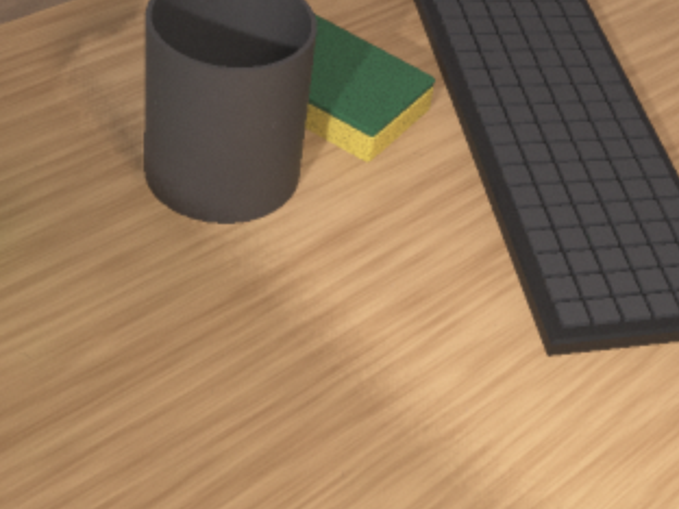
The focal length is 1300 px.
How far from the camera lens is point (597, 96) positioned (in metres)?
0.867

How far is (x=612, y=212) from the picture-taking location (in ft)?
2.591

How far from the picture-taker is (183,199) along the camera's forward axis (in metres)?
0.766

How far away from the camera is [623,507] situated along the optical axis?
2.175ft

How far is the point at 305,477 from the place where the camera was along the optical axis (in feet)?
2.168

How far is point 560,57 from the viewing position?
35.35 inches

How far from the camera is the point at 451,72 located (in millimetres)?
872
